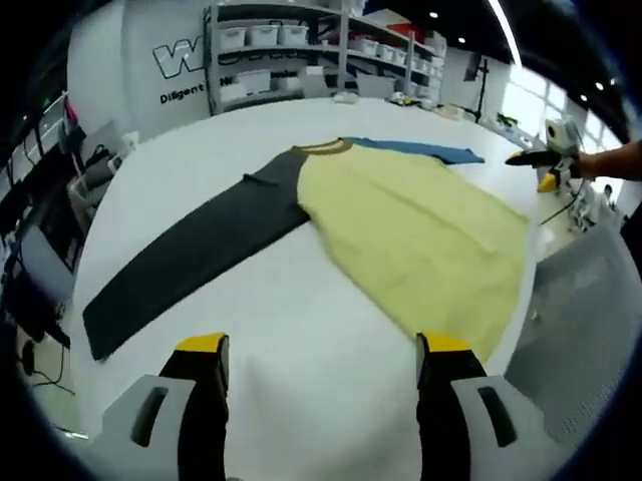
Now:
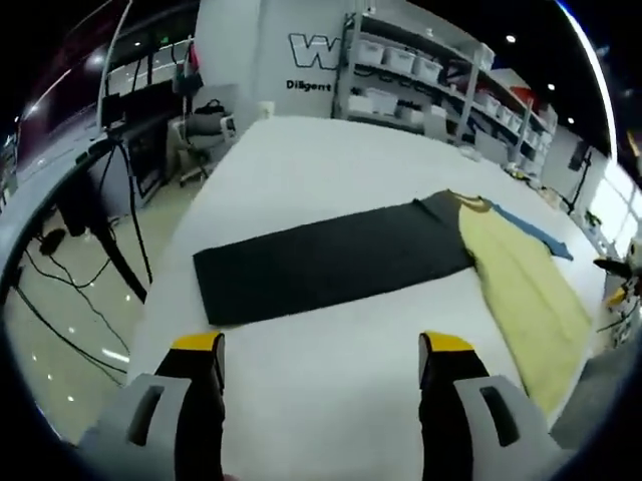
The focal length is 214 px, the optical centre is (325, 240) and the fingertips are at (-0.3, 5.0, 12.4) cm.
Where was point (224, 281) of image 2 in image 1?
[100, 325]
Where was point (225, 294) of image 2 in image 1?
[102, 335]
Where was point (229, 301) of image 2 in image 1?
[104, 339]
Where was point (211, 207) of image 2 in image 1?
[90, 265]
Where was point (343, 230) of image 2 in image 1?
[171, 240]
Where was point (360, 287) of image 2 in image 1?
[184, 285]
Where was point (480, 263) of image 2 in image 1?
[314, 213]
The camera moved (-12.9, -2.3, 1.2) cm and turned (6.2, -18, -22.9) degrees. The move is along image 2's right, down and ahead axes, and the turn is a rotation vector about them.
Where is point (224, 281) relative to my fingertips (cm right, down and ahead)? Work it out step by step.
In image 1: (100, 325)
Lens distortion: too large to triangulate
Depth by eye: about 17.7 cm
Right of the camera: about -9.1 cm
Down from the camera: about 3.8 cm
Offset = (right, down, depth) - fingertips = (-9.1, 3.8, 17.7) - (-0.3, 5.0, 12.4) = (-8.8, -1.2, 5.3) cm
If I closed now, would that point be between the fingertips? no
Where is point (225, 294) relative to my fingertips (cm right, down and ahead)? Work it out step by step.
In image 1: (102, 335)
Lens distortion: too large to triangulate
Depth by eye: about 16.7 cm
Right of the camera: about -8.7 cm
Down from the camera: about 4.7 cm
Offset = (right, down, depth) - fingertips = (-8.7, 4.7, 16.7) - (-0.3, 5.0, 12.4) = (-8.4, -0.3, 4.3) cm
If I closed now, would that point be between the fingertips? no
